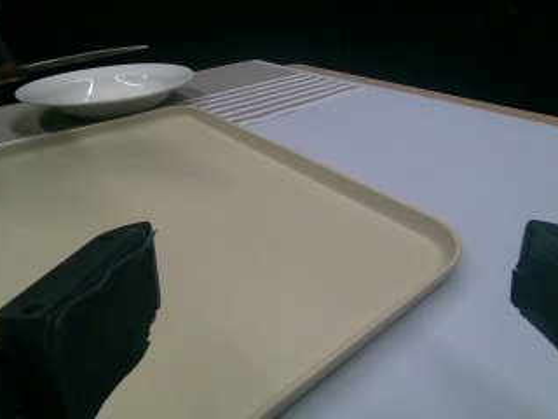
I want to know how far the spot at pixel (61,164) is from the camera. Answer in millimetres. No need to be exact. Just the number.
358
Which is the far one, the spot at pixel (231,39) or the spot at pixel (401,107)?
spot at pixel (231,39)
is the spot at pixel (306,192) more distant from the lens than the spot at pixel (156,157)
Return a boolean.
False
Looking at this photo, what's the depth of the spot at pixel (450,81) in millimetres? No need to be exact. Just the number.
1256
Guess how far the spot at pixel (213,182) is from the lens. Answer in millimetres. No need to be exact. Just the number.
316
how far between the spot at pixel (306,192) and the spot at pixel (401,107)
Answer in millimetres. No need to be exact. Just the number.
247
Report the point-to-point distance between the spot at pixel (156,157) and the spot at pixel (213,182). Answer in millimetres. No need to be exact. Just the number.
80
